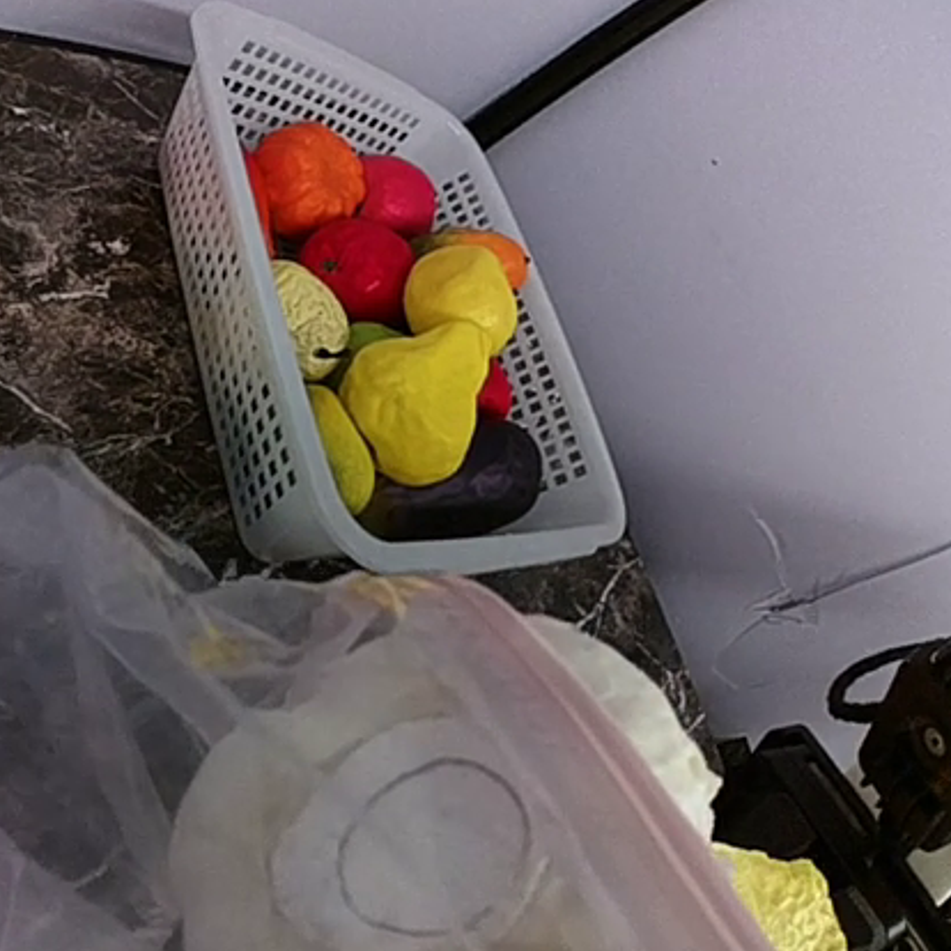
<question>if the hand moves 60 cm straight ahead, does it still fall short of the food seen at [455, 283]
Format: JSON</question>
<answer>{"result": false}</answer>
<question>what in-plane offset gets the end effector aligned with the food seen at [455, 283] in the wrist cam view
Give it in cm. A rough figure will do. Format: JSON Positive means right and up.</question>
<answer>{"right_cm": 1, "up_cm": 4}</answer>
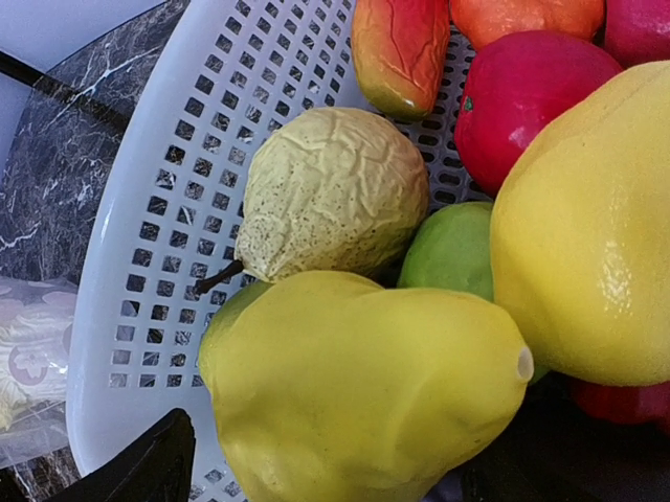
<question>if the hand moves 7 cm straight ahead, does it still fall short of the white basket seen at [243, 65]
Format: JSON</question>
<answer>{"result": true}</answer>
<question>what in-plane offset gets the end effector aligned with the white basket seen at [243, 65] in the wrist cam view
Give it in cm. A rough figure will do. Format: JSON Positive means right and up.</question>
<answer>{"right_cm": -4, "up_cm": 10}</answer>
